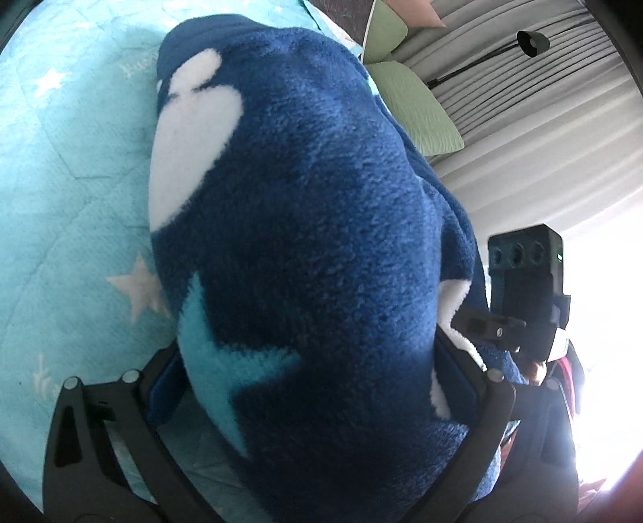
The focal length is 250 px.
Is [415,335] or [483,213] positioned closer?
[415,335]

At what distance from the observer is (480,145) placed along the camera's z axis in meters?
0.816

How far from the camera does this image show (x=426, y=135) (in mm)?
760

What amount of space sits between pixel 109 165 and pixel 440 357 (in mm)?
188

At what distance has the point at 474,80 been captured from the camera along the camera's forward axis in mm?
728

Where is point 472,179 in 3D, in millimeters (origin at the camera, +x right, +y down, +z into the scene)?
(696, -332, 881)

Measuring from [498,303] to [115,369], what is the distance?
272 millimetres

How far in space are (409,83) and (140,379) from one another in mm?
1179

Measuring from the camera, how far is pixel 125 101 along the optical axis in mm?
108

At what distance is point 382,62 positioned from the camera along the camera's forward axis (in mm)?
844

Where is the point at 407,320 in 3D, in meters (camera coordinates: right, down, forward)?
(0.030, 0.021, 0.073)

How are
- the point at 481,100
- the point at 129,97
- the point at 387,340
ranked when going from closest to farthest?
the point at 387,340 → the point at 129,97 → the point at 481,100

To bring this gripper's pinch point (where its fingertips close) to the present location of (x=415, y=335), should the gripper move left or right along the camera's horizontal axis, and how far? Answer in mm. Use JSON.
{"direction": "right", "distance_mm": 35}

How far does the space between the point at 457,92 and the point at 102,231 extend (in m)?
1.284

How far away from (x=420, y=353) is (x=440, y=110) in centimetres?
104.7

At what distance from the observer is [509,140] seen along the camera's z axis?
28.02 inches

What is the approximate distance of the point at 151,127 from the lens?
120 millimetres

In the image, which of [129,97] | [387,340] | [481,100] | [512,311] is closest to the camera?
[387,340]

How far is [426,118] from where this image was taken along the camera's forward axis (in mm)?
772

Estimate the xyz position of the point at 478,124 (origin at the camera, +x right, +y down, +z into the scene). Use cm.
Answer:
(72.4, -56.7, 78.8)

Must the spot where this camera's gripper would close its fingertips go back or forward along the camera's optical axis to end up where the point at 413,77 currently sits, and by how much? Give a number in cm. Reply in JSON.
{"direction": "forward", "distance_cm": 69.1}

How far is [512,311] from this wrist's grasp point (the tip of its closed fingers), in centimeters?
17.0

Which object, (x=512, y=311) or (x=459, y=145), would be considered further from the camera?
(x=459, y=145)

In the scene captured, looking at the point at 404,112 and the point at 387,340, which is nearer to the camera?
the point at 387,340

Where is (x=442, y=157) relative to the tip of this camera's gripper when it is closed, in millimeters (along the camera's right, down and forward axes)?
(593, -481, 822)

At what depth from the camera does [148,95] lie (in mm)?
121

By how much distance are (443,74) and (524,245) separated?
121.8 cm
